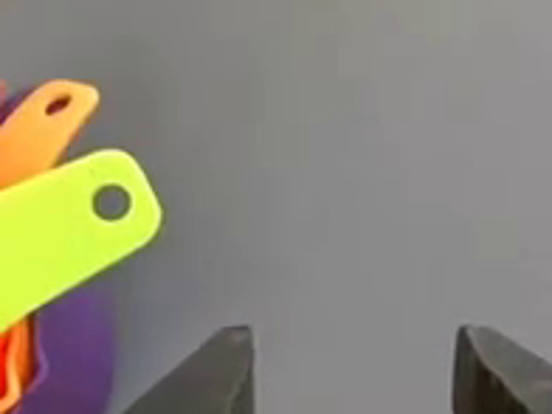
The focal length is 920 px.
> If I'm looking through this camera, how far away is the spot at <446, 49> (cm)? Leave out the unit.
30.6
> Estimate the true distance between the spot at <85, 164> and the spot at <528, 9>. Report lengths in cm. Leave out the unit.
14.8
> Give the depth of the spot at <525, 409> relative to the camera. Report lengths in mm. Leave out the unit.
84
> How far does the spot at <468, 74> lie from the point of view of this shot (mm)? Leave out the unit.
298
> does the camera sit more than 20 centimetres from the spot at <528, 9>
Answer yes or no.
Yes.
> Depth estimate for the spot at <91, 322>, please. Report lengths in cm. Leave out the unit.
32.6
